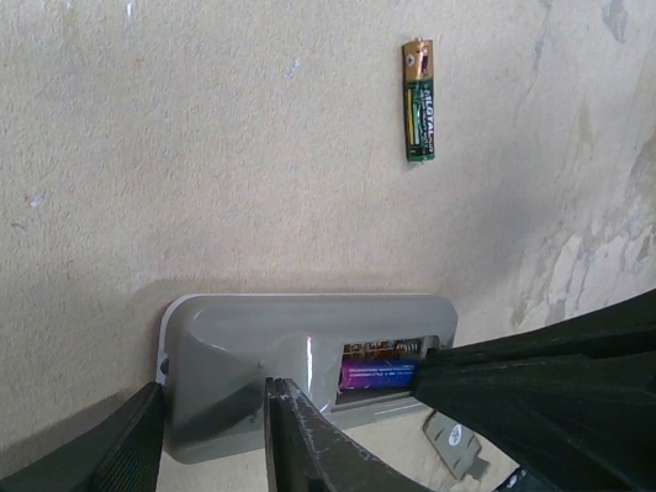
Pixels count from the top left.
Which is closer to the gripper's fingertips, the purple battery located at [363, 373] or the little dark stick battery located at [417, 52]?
The purple battery.
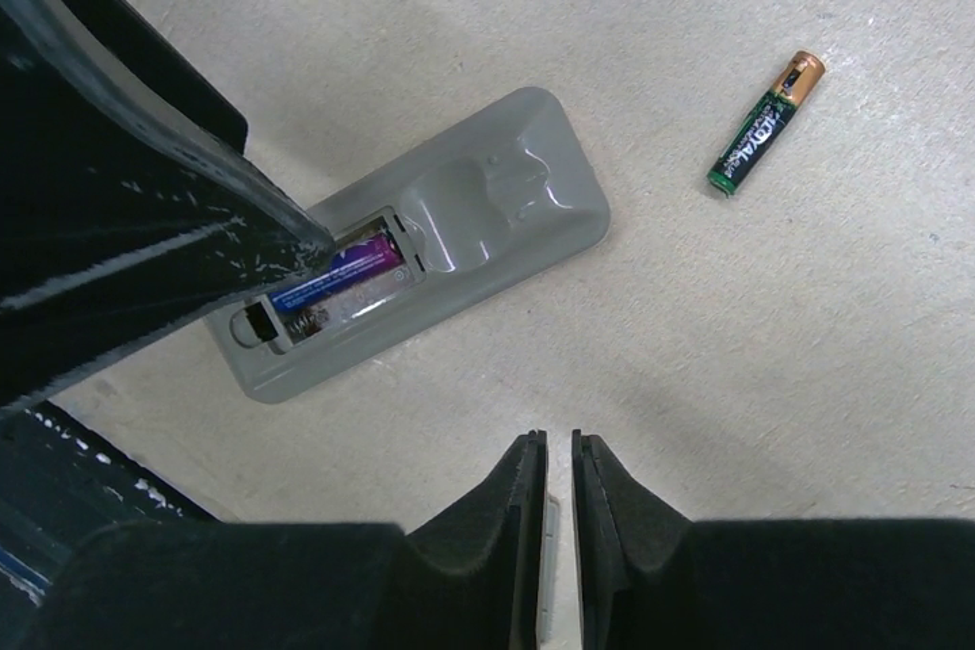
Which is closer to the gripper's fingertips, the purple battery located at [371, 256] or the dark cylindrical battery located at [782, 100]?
The purple battery.
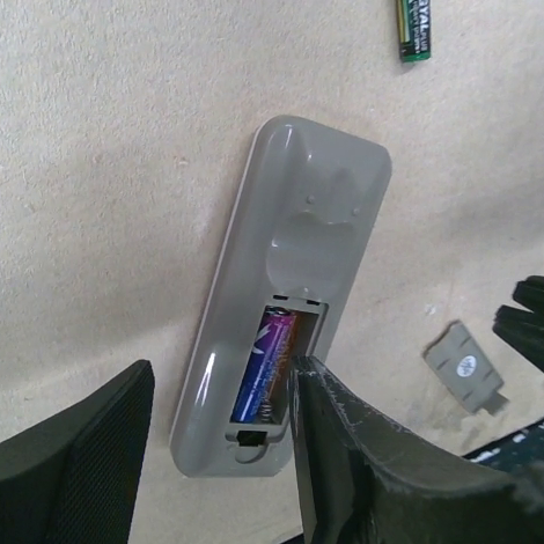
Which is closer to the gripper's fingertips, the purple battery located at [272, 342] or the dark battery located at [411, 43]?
The purple battery.
